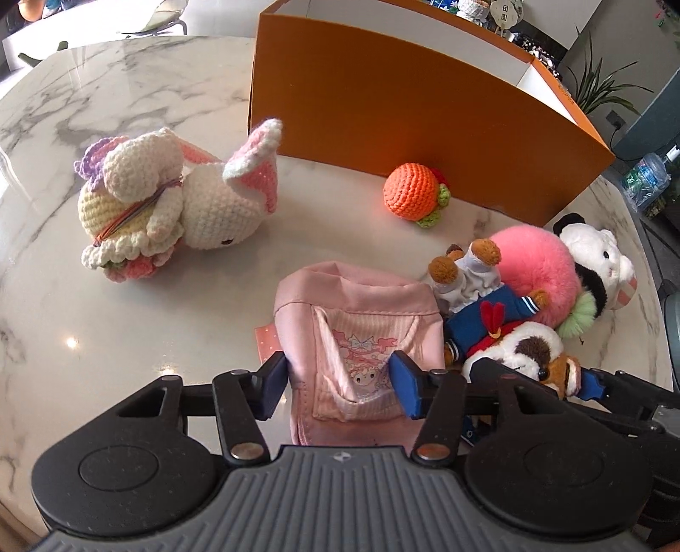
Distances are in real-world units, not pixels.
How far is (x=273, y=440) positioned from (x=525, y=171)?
26.7 cm

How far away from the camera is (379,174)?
249 millimetres

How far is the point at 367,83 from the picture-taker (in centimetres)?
17.5

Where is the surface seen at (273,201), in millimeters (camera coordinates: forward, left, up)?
(168, 37, 46)

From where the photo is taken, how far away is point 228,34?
3.395ft

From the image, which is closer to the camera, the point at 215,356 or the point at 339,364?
the point at 339,364

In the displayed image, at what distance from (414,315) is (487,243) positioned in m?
0.06

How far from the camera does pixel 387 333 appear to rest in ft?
0.52

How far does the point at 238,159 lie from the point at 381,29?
12.82 inches

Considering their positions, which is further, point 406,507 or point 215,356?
point 215,356

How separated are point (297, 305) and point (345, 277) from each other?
3.1cm

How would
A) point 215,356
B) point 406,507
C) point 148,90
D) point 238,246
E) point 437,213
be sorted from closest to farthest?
point 406,507 < point 215,356 < point 238,246 < point 437,213 < point 148,90

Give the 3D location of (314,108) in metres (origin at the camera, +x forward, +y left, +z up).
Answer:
(0.196, 0.019, 0.122)

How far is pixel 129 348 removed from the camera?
0.500 feet

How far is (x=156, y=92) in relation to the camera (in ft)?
0.81

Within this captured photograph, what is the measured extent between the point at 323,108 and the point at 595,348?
324 mm

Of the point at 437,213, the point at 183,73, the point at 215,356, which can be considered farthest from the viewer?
the point at 183,73

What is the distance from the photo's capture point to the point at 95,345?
0.15m

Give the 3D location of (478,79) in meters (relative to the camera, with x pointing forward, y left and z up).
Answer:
(0.158, -0.088, 0.131)

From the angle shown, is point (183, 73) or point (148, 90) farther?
point (183, 73)

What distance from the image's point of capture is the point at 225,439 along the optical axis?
0.06 metres

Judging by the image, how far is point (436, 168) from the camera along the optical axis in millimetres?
234

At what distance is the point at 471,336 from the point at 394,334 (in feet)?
0.16
